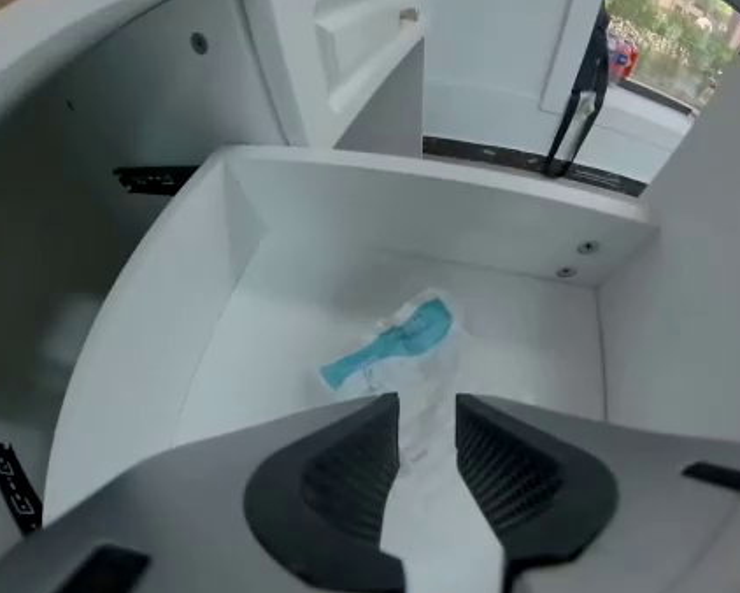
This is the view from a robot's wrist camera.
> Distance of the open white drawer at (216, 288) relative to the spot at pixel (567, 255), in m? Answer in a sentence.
In the real scene, the spot at pixel (567, 255) and the open white drawer at (216, 288) are separated by 0.242 m, point to point.
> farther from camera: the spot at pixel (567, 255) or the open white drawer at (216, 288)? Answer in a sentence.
As for the spot at pixel (567, 255) and the open white drawer at (216, 288), the farther away is the open white drawer at (216, 288).
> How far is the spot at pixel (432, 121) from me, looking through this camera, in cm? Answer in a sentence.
The z-distance from the camera to the spot at pixel (432, 121) is 79.0 cm.
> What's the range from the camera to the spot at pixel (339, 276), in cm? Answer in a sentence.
From the lens, the spot at pixel (339, 276) is about 19.5 cm away.
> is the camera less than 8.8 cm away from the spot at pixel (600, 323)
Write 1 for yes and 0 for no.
0
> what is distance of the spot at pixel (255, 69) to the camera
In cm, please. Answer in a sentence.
The distance between the lens and the spot at pixel (255, 69) is 11.8 cm.
